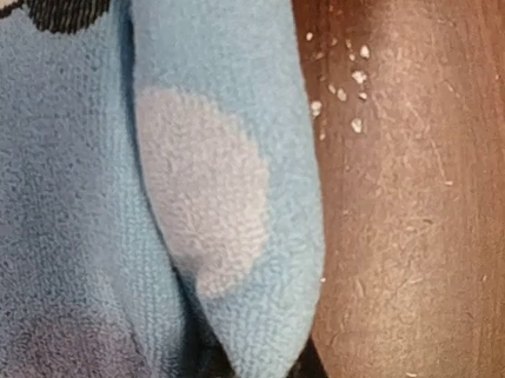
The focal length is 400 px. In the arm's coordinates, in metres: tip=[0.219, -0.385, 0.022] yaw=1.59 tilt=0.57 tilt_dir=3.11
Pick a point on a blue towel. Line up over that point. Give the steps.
Blue towel: pixel (98, 180)
Going straight down, the gripper lands at: (265, 339)
Error right in the image ≈ -0.037 m
Error up in the image ≈ 0.041 m
Image right, in the arm's axes = (cos(yaw), sin(yaw)) = (cos(1.59), sin(1.59)) = (-0.019, 1.000)
Image up, in the arm's axes = (-sin(yaw), cos(yaw)) = (-1.000, -0.019)
Move = error right × image right + error up × image up = -0.037 × (-0.019, 1.000) + 0.041 × (-1.000, -0.019) = (-0.040, -0.038) m
Goal = tip + move = (0.219, -0.385) + (-0.040, -0.038) = (0.179, -0.423) m
Distance to move = √((-0.040)² + (-0.038)²) = 0.055 m
Lined up before the move (within 0.02 m)? 0.055 ≥ 0.02, so no
